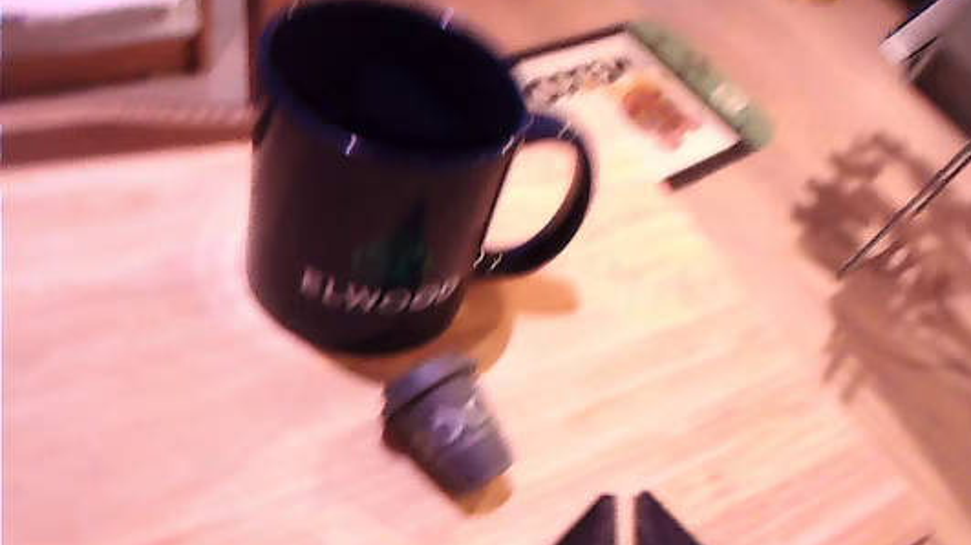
For the cup @ [384, 165], the width is 0.117 metres.
